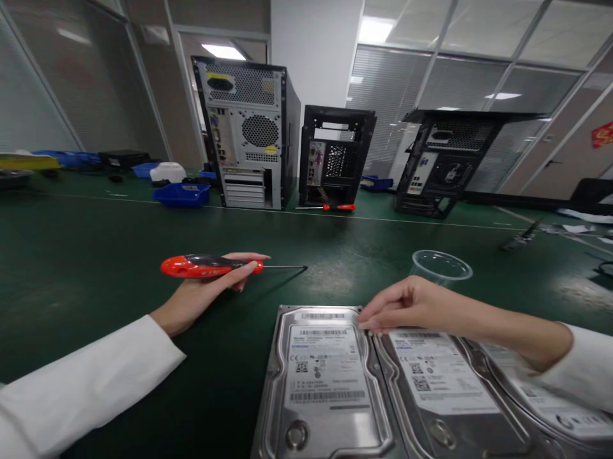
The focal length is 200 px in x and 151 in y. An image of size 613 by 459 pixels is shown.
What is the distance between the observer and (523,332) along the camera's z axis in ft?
0.459

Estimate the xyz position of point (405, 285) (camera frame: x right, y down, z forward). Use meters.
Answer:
(0.104, 0.078, 0.201)

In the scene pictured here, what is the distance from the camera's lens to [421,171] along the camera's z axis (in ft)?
1.884

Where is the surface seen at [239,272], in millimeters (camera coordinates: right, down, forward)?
(-74, 64, 229)

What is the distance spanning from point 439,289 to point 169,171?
1015 millimetres

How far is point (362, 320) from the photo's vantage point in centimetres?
19.7

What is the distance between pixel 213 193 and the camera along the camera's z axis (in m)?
0.697

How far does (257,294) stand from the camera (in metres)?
0.283

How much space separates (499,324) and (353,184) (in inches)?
22.37

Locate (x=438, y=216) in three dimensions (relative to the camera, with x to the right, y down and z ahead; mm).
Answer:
(446, -60, 639)

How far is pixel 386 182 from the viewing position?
38.06 inches

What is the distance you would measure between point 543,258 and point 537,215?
1.359ft

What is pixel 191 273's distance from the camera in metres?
0.202

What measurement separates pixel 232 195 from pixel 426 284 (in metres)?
0.572

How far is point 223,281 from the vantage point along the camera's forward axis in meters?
0.222

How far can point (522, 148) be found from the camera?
3132 millimetres

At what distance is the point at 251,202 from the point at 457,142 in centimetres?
61.6
